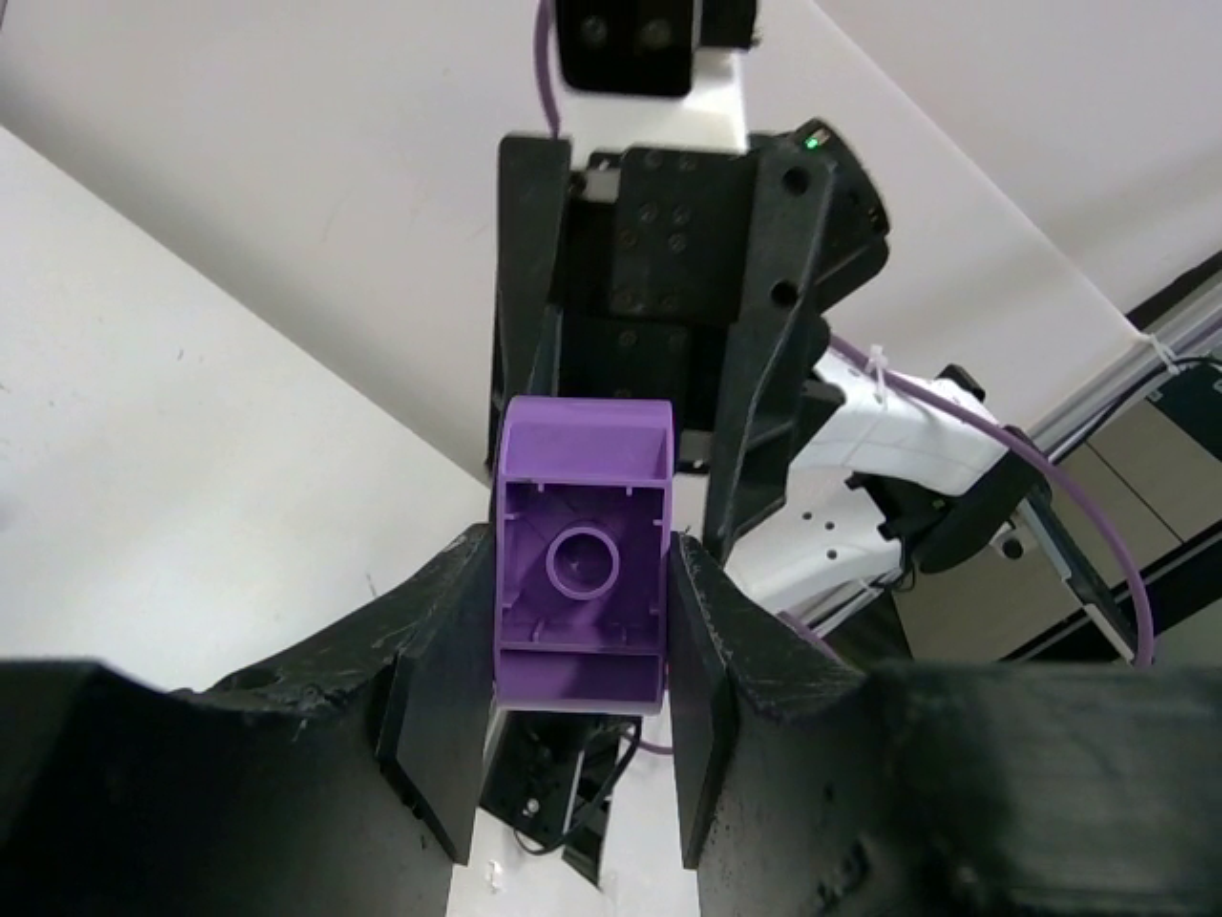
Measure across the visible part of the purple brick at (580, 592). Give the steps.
True size ≈ 5.9 cm
Endpoints: (576, 709), (587, 400)
Size in the image = √((587 − 576)² + (709 − 400)²) = 309 px
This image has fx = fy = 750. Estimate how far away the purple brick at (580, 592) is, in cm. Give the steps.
Distance = focal length × true size / size in the image = 750 × 5.9 / 309 = 14.3 cm
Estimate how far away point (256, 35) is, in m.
0.69
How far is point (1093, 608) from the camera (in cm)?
72.0
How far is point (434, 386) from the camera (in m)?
0.84
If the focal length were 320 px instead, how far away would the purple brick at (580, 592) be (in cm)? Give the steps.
Distance = focal length × true size / size in the image = 320 × 5.9 / 309 = 6.1 cm
